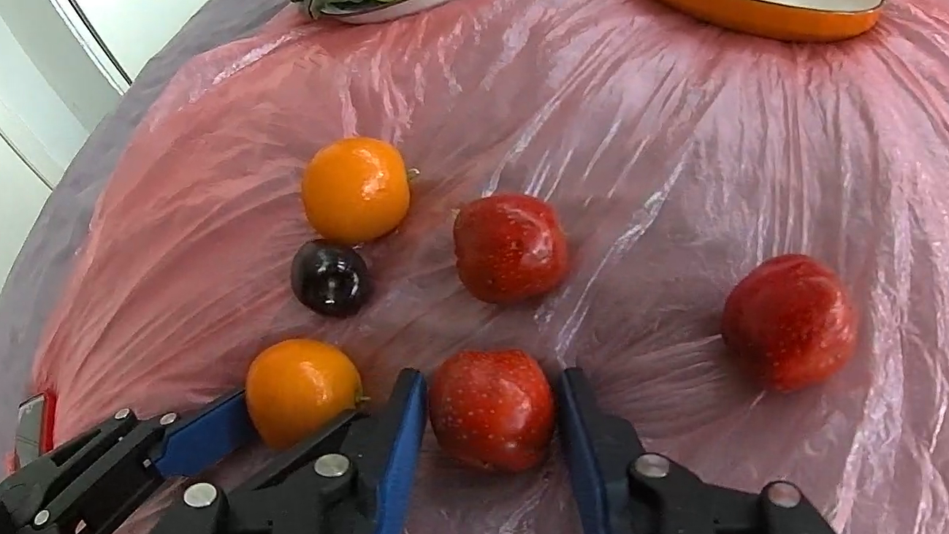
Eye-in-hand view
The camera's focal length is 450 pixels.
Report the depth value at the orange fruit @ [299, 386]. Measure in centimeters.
11.2 centimeters.

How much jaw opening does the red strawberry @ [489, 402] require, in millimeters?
30 millimeters.

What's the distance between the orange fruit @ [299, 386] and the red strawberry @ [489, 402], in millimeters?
54 millimeters.

